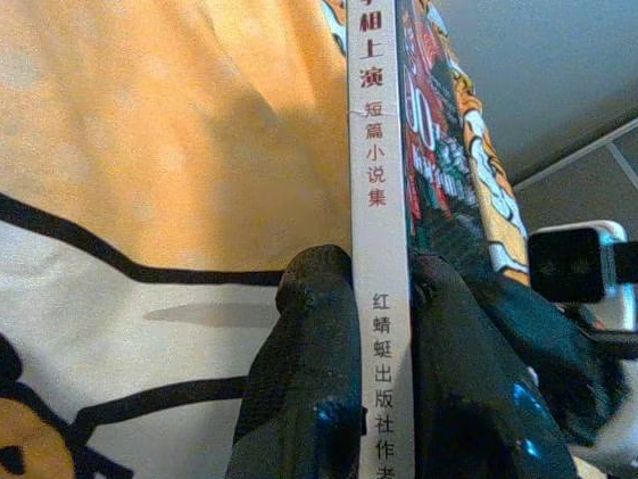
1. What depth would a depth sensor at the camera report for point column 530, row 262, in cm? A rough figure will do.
25 centimeters.
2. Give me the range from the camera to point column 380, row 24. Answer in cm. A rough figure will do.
10 centimeters.
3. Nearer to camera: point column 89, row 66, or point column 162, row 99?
Point column 89, row 66.
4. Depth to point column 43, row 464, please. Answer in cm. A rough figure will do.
12 centimeters.
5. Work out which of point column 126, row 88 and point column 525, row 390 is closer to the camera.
Point column 525, row 390.
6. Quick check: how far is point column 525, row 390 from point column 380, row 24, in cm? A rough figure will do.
8 centimeters.
